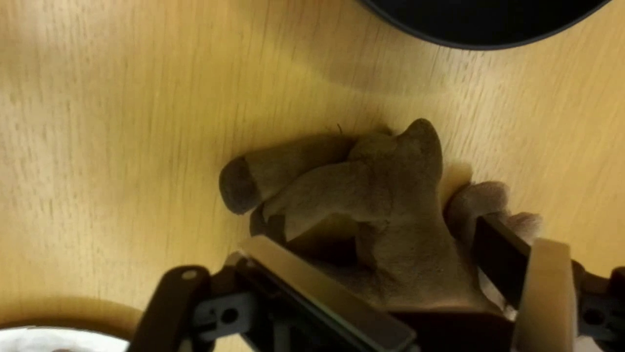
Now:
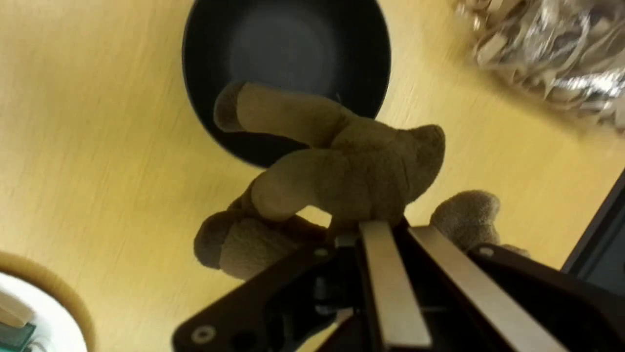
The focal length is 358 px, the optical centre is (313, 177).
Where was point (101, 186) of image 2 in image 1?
[173, 172]
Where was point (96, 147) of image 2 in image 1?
[149, 106]
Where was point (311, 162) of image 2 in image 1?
moved
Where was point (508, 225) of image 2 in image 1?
out of view
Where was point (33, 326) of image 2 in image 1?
out of view
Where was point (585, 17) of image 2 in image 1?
out of view
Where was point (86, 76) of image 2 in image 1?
out of view
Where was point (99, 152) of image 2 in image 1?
[156, 114]
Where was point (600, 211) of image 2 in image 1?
out of view
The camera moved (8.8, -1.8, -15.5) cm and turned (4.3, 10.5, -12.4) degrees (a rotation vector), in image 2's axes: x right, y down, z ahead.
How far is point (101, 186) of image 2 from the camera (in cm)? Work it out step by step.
In image 1: (173, 172)
Lens distortion: small
Without the rotation = (173, 172) rotated by (-4.3, -10.5, 12.4) degrees = (93, 159)
Shift in y = 159 - 186 = -27 px
Pixels from centre = 159 - 177 = -18 px
Depth = (focal length * move down - pixels from centre * move ahead) / shift = (358 * (-1.8) - (-18) * (-15.5)) / (-27) = (-644.4 - 279) / (-27) = -923.4 / (-27) = 34.2 cm
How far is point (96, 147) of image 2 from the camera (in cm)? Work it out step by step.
In image 1: (149, 106)
Lens distortion: small
Without the rotation = (149, 106) rotated by (-4.3, -10.5, 12.4) degrees = (84, 84)
Shift in y = 84 - 147 = -63 px
Pixels from centre = 84 - 177 = -93 px
Depth = (focal length * move down - pixels from centre * move ahead) / shift = (358 * (-1.8) - (-93) * (-15.5)) / (-63) = (-644.4 - 1441.5) / (-63) = -2085.9 / (-63) = 33.1 cm
